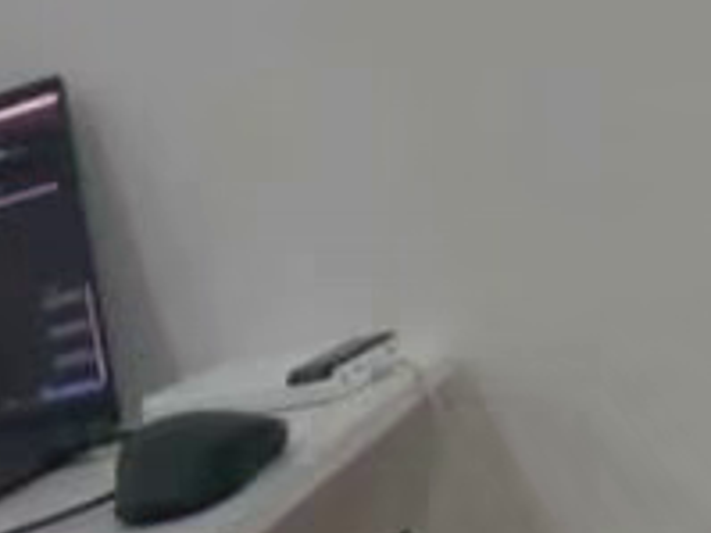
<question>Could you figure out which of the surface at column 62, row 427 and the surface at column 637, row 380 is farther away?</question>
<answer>surface at column 62, row 427</answer>
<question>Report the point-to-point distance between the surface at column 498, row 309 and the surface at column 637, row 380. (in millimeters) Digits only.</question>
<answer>107</answer>
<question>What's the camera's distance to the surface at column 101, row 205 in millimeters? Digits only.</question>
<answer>927</answer>
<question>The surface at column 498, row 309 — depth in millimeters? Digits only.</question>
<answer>800</answer>
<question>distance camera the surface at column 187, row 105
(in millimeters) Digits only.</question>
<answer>882</answer>
